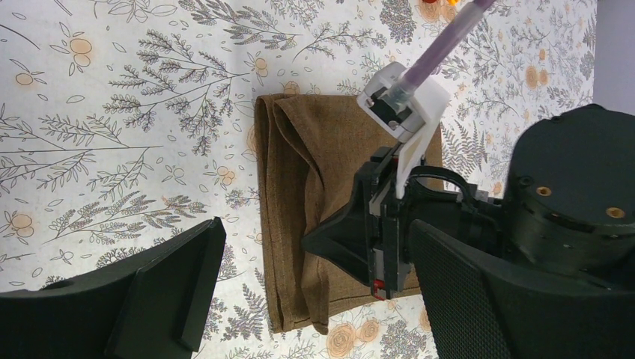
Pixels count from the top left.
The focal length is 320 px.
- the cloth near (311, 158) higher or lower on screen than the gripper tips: higher
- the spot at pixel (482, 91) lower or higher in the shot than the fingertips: higher
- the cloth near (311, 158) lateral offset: left 0.2 inches
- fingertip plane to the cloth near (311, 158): 5.4 inches
